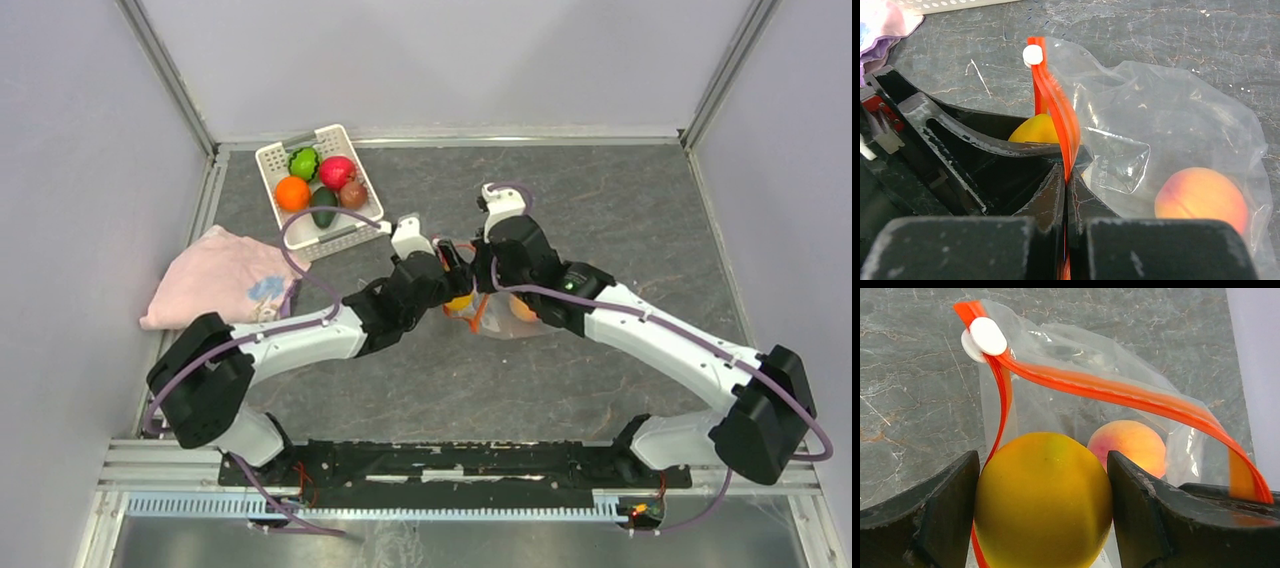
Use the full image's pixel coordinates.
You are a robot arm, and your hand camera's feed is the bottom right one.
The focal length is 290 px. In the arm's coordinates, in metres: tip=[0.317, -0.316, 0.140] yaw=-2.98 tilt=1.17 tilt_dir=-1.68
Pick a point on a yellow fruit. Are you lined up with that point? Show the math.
Yellow fruit: pixel (1043, 509)
Going straight down, the gripper lands at: (1043, 457)
Error right in the image ≈ -0.018 m
Error up in the image ≈ -0.022 m
Image right, in the arm's axes = (cos(yaw), sin(yaw)) = (cos(-2.98), sin(-2.98)) = (-0.987, -0.161)
Image up, in the arm's axes = (-sin(yaw), cos(yaw)) = (0.161, -0.987)
Move = error right · image right + error up · image up = -0.018 · (-0.987, -0.161) + (-0.022) · (0.161, -0.987) = (0.014, 0.025) m
New position = tip + move = (0.317, -0.316) + (0.014, 0.025) = (0.331, -0.291) m
Distance to move = √(0.014² + 0.025²) = 0.029 m
Lined up (within 0.02 m)? 0.029 ≥ 0.02, so no
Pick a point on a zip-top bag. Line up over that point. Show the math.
Zip-top bag: pixel (1124, 362)
Going straight down, the gripper lands at: (1043, 457)
Error right in the image ≈ 0.201 m
Error up in the image ≈ 0.146 m
Image right, in the arm's axes = (cos(yaw), sin(yaw)) = (cos(-2.98), sin(-2.98)) = (-0.987, -0.161)
Image up, in the arm's axes = (-sin(yaw), cos(yaw)) = (0.161, -0.987)
Move = error right · image right + error up · image up = 0.201 · (-0.987, -0.161) + 0.146 · (0.161, -0.987) = (-0.175, -0.176) m
New position = tip + move = (0.317, -0.316) + (-0.175, -0.176) = (0.142, -0.492) m
Distance to move = √((-0.175)² + (-0.176)²) = 0.248 m
Lined up to begin with (within 0.02 m)? 0.248 ≥ 0.02, so no
